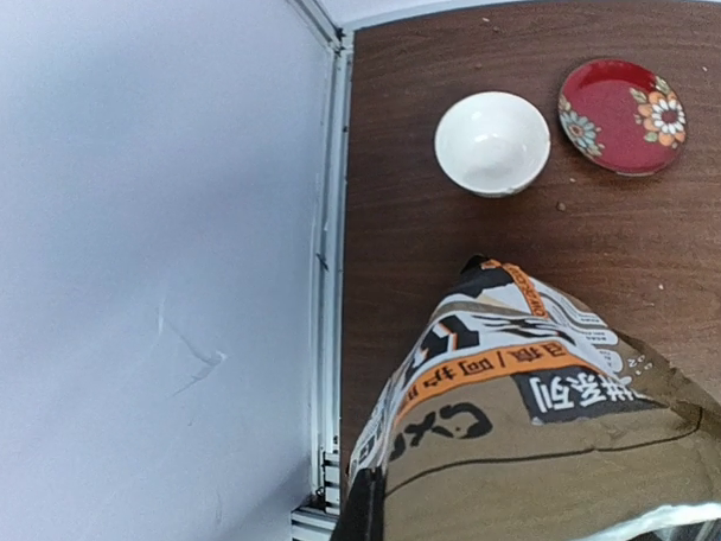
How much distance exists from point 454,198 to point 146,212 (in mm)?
323

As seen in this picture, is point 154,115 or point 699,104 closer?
point 154,115

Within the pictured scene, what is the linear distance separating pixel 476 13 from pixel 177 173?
17.96 inches

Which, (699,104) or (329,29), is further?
(329,29)

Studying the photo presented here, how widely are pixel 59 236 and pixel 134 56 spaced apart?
16.9cm

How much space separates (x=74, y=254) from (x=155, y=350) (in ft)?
0.35

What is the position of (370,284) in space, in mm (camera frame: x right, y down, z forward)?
(12, 16, 469)

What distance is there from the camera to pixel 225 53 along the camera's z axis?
38.4 cm

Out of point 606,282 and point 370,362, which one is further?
point 370,362

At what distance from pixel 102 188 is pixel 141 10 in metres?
0.17

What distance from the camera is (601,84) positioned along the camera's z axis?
0.38 metres

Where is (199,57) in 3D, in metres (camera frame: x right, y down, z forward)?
(-0.166, -0.218, 0.349)

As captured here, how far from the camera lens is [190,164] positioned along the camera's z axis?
1.139ft

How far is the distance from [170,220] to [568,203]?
40.3 cm

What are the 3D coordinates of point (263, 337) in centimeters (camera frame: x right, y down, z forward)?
(-10.9, 7.5, 43.8)

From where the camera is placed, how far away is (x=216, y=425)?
0.36 m

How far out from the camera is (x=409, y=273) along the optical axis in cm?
45.2

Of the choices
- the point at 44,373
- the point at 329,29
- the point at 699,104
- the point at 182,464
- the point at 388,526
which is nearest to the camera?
the point at 388,526

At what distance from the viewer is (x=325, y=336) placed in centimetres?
49.6

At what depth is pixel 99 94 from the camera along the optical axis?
25.0cm

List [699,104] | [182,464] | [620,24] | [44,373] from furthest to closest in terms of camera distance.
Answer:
[620,24] > [699,104] > [182,464] > [44,373]

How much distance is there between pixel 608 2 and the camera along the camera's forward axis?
400 millimetres

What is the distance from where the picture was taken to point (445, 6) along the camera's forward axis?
0.50 meters
